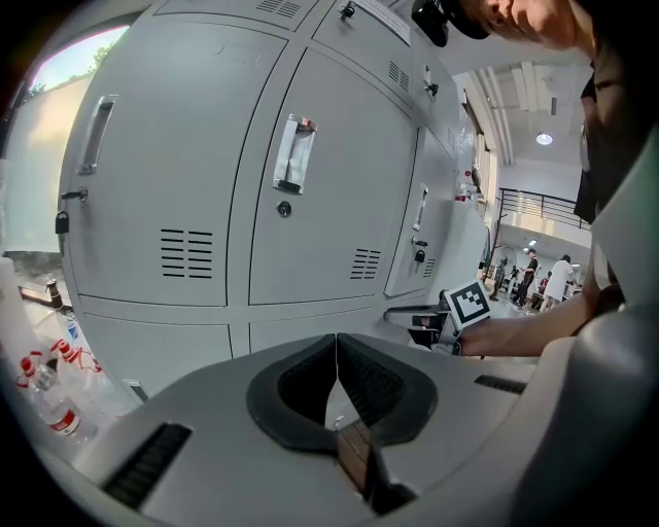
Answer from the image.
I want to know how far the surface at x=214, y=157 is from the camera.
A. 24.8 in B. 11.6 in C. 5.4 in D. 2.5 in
C
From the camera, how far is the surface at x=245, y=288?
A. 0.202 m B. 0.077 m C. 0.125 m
A
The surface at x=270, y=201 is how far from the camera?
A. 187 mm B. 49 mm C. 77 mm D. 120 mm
A
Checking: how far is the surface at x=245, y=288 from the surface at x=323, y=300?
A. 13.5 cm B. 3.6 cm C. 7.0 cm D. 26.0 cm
A
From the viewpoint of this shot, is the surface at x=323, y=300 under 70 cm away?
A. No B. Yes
B
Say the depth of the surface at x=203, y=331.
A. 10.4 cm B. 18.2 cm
B
